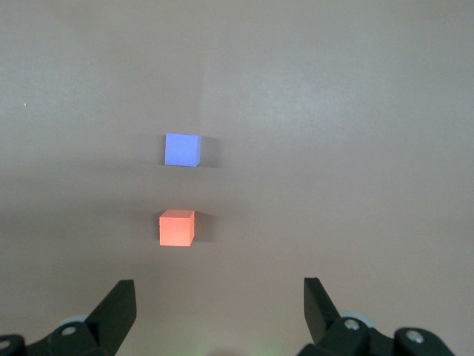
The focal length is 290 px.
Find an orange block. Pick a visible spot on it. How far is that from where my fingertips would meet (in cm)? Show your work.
Where the fingertips would meet: at (219, 283), depth ≈ 16.4 cm
Orange block: at (176, 222), depth ≈ 58.2 cm
Ahead = object depth - fingertip depth = 58.2 - 16.4 = 41.8 cm
Right of the fingertips ≈ -11.6 cm
Down from the fingertips ≈ 2.9 cm
Total distance = √(ahead² + right² + down²) = √(41.8² + (-11.6)² + 2.9²) = 43.5 cm
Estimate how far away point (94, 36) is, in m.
0.578
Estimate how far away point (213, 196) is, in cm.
63.3
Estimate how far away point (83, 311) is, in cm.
68.6
